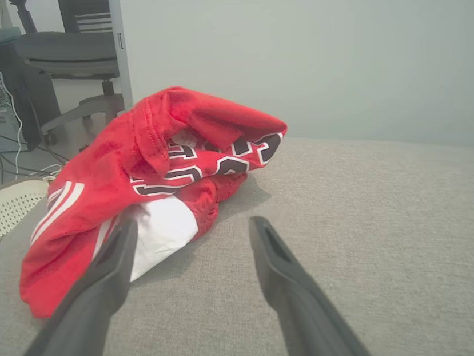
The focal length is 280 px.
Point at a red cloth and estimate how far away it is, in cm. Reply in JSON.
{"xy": [178, 166], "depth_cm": 24.0}
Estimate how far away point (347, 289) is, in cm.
22.0
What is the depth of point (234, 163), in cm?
25.9
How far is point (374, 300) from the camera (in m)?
0.212
